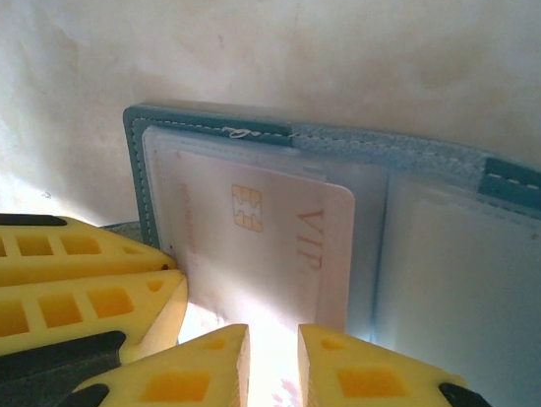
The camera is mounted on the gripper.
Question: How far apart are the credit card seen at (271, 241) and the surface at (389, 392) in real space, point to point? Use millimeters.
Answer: 40mm or so.

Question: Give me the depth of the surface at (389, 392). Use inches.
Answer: 2.8in or so.

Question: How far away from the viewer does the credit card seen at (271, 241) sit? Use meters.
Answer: Depth: 0.093m.

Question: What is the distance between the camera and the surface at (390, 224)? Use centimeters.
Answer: 8.0cm or so.

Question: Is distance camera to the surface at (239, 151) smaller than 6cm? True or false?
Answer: false

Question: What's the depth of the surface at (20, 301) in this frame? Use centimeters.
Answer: About 8.4cm.

